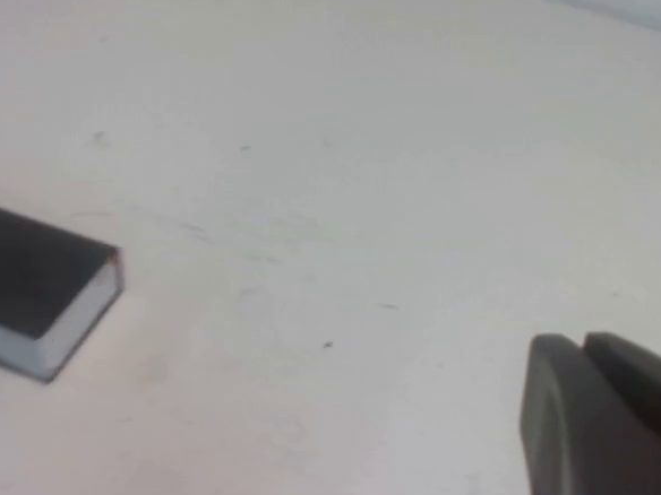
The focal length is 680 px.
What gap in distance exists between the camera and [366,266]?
0.450 m

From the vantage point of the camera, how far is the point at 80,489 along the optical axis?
32.9cm

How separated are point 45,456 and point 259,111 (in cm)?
31.6

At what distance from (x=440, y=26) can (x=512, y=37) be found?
0.070 m

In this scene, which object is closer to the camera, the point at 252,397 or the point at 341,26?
the point at 252,397

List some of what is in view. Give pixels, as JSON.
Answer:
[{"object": "glasses case", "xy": [31, 289]}]

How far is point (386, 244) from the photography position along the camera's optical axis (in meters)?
0.466

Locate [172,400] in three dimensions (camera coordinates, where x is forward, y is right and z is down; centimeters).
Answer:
(36.7, -8.5, 8.2)

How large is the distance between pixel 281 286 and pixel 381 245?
79mm

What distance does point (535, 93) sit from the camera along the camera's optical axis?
2.019ft

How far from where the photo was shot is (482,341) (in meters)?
0.418

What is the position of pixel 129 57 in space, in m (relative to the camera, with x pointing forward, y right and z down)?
(0.587, -0.170, -0.161)

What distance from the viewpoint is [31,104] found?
20.81 inches

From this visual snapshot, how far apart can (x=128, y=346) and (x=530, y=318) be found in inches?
9.66

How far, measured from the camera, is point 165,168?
1.622 feet

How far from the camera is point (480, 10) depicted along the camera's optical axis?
0.712 meters

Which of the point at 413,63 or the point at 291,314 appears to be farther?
the point at 413,63

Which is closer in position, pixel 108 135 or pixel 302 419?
pixel 302 419
